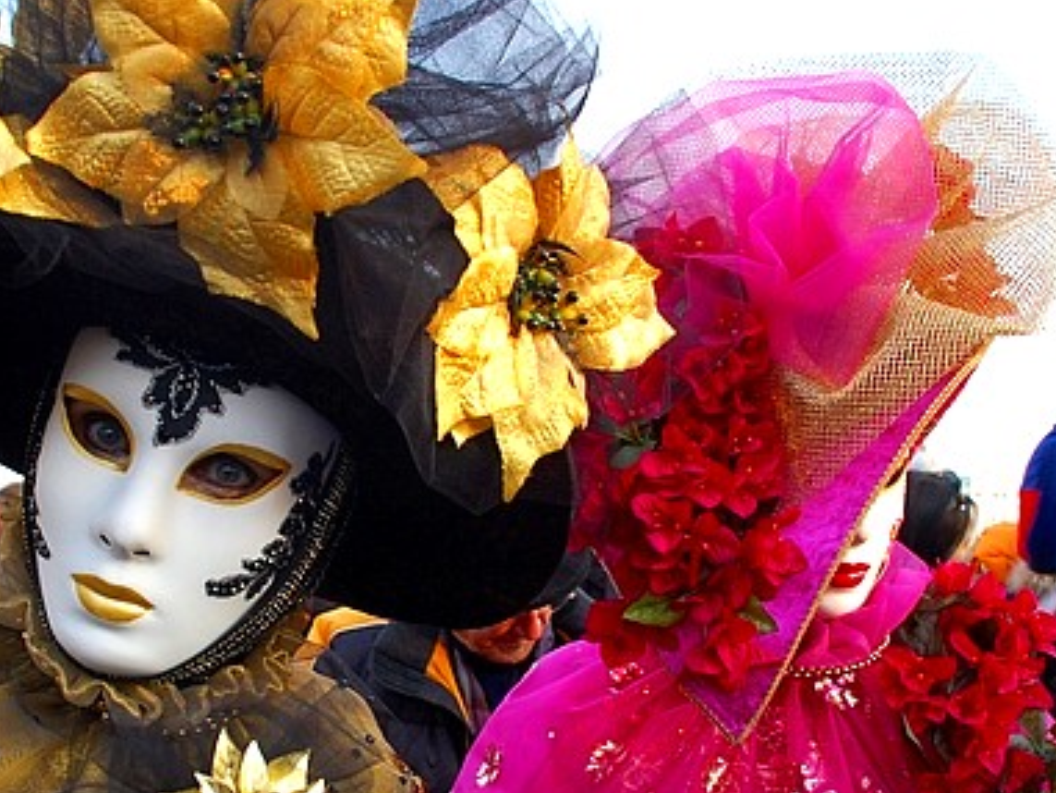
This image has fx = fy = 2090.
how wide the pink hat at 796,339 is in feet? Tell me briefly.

Close to 1 ft.

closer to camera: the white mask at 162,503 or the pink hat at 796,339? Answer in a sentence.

The nearer one is the white mask.

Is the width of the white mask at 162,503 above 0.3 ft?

Yes.

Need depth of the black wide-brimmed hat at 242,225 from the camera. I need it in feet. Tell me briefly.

Somewhere near 4 ft.

